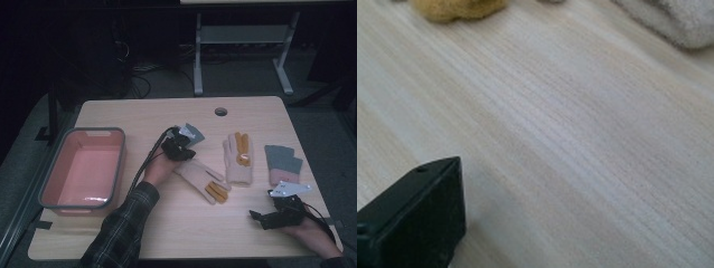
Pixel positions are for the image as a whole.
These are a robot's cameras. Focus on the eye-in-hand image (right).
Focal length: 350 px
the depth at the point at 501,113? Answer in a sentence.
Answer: The distance between the camera and the point at 501,113 comes out to 12.2 cm.
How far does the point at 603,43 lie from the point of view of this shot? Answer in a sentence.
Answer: The depth of the point at 603,43 is 13.3 cm.
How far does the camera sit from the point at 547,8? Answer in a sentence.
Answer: The point at 547,8 is at a depth of 14.6 cm.
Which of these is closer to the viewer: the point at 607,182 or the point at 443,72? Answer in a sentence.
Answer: Weighing the point at 607,182 against the point at 443,72 for camera distance, the nearer is the point at 607,182.
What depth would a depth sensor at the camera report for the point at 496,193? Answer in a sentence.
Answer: The distance between the lens and the point at 496,193 is 10.7 cm.
